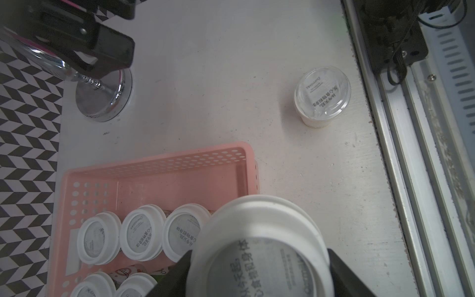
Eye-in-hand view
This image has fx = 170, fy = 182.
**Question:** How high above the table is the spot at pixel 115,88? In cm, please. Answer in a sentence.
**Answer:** Its height is 1.7 cm.

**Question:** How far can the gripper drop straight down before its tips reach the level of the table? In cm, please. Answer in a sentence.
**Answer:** I'd estimate 18.0 cm.

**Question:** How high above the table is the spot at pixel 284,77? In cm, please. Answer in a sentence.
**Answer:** Its height is 0.0 cm.

